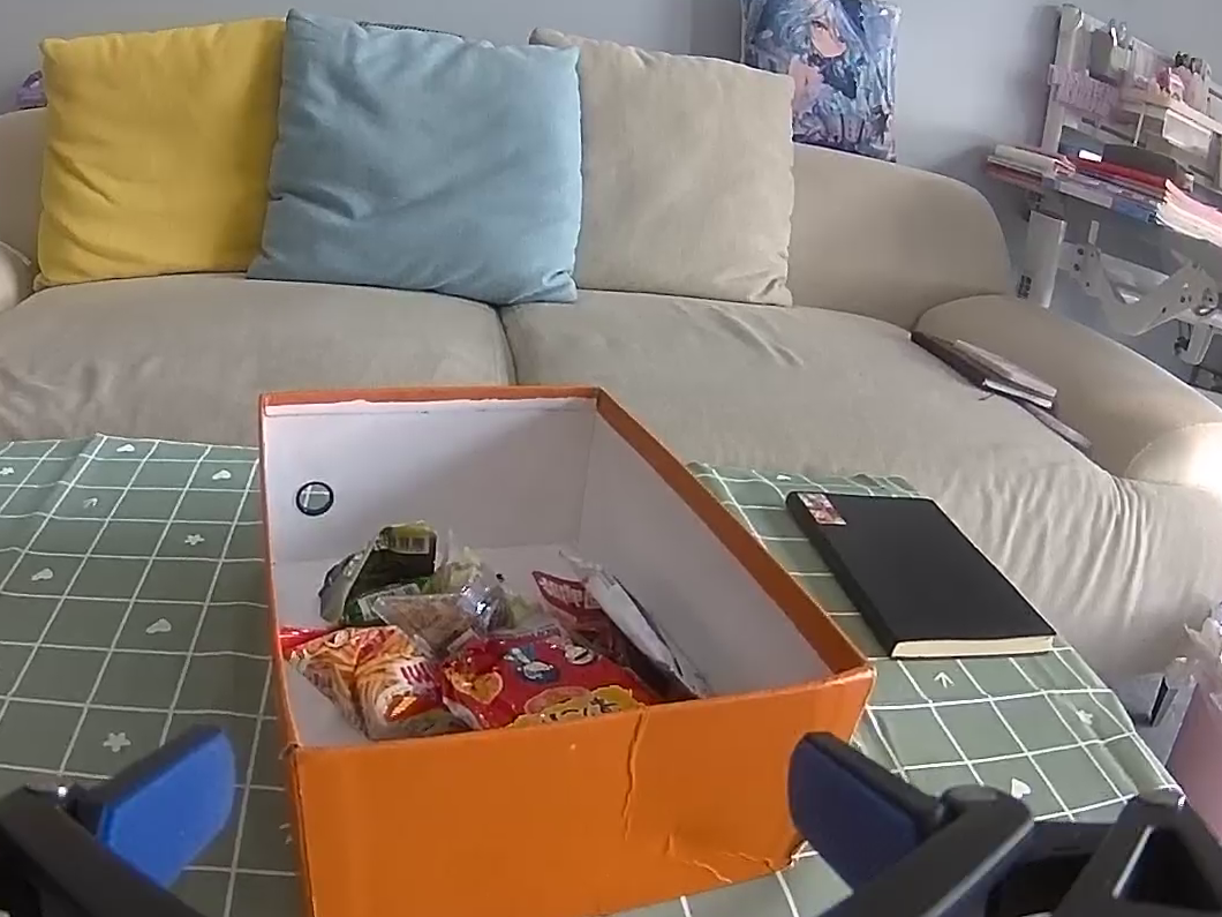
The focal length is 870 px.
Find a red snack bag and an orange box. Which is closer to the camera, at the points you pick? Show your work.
Red snack bag: pixel (523, 678), depth ≈ 38.2 cm
Orange box: pixel (517, 829), depth ≈ 28.4 cm
Depths: 28.4 < 38.2
Closer: orange box
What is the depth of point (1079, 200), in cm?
118.2
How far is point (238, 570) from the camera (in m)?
0.525
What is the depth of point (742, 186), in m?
1.193
